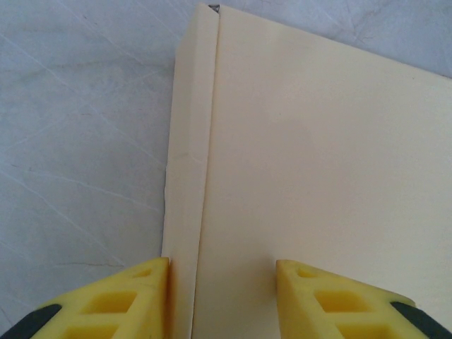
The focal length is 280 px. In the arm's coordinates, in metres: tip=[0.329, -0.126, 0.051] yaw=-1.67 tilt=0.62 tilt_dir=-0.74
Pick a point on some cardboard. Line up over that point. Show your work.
Cardboard: pixel (328, 176)
Where the gripper would land: (223, 274)
Error right in the image ≈ 0.049 m
Error up in the image ≈ 0.033 m
Image right, in the arm's axes = (cos(yaw), sin(yaw)) = (cos(-1.67), sin(-1.67)) = (-0.099, -0.995)
Image up, in the arm's axes = (-sin(yaw), cos(yaw)) = (0.995, -0.099)
Move = error right * image right + error up * image up = 0.049 * (-0.099, -0.995) + 0.033 * (0.995, -0.099) = (0.028, -0.052) m
Goal = tip + move = (0.329, -0.126) + (0.028, -0.052) = (0.357, -0.178) m
Distance to move = sqrt(0.028^2 + (-0.052)^2) = 0.059 m
Lined up before the move (within 0.02 m)? 0.059 >= 0.02, so no
